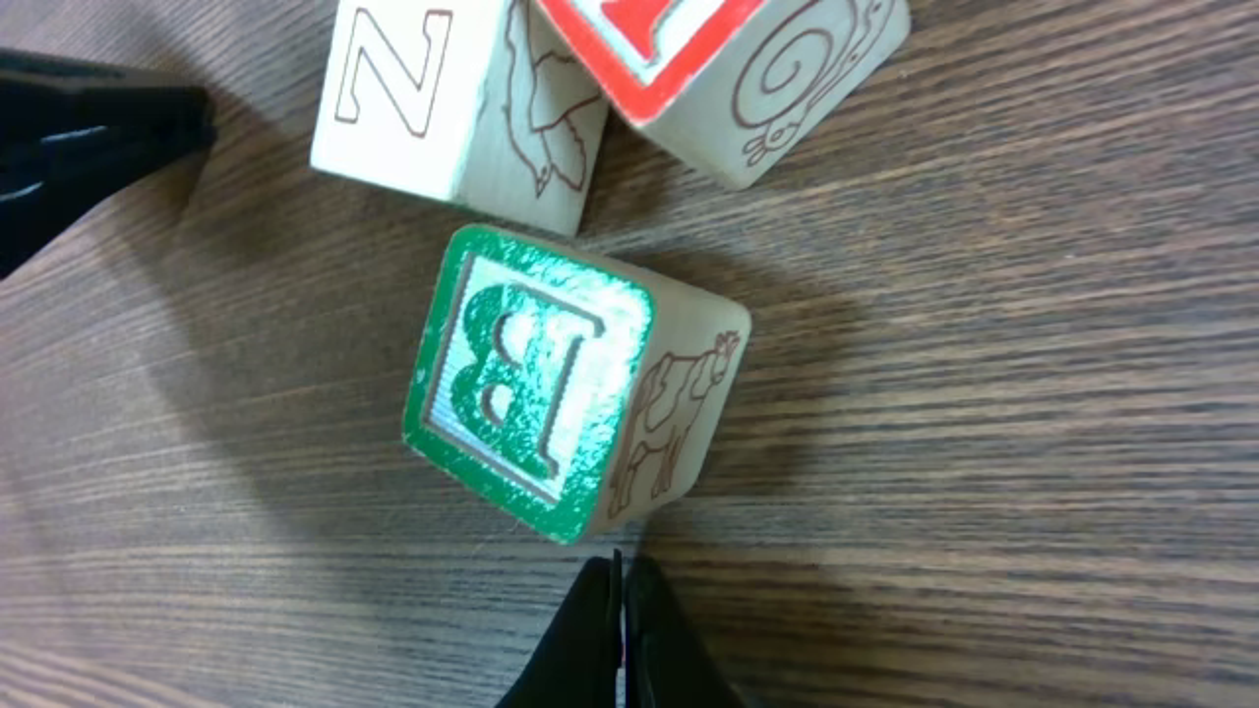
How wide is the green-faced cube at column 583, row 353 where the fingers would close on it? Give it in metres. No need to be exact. Approximately 0.04 m.
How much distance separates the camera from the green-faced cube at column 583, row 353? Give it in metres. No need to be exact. Approximately 0.07 m.
